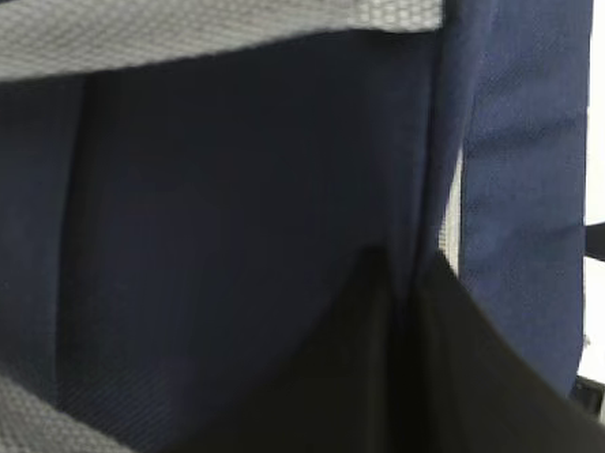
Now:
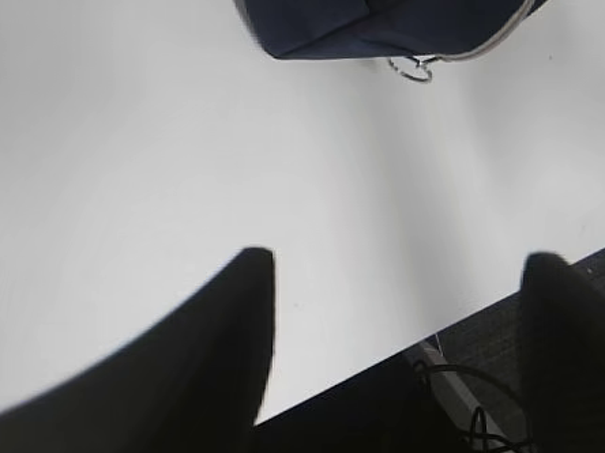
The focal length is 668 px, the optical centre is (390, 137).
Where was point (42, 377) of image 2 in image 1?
out of view
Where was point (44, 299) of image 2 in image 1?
out of view
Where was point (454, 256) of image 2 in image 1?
out of view
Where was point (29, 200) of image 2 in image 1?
out of view
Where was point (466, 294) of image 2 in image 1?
out of view
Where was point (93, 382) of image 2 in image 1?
on the gripper
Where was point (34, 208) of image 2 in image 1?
out of view
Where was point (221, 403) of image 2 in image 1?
on the gripper
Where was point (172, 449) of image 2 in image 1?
on the gripper
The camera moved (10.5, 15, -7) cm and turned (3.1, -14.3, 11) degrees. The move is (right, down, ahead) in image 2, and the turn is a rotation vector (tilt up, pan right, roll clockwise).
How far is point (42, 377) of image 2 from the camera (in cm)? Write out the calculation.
In image 1: out of view, so can't triangulate
Estimated depth ≈ 34.5 cm
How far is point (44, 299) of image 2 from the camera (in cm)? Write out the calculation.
In image 1: out of view, so can't triangulate
Estimated depth ≈ 34.8 cm
